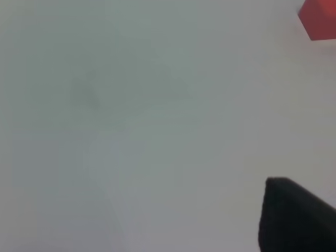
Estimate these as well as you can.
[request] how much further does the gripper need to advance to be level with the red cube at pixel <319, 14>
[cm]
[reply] That'd be 34.3 centimeters.
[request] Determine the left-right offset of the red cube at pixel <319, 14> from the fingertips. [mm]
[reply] I'd say 215 millimeters right.
